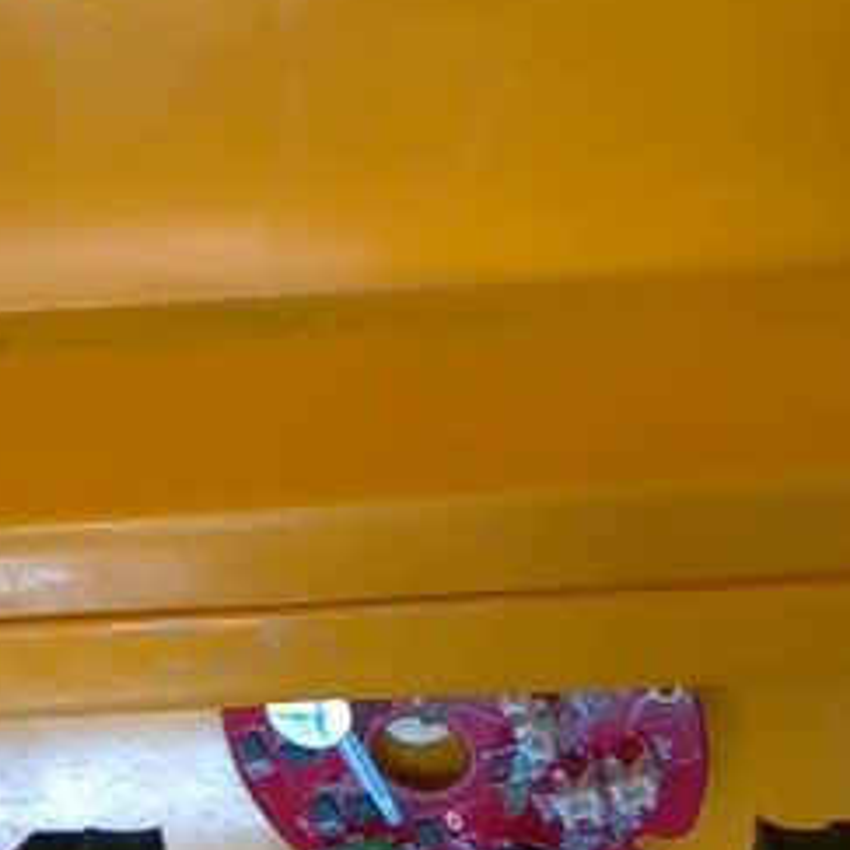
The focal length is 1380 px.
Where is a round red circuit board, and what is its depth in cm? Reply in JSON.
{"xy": [505, 771], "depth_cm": 25.8}
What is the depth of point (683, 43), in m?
0.227
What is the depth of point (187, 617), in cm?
18.7
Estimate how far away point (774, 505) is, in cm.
18.2
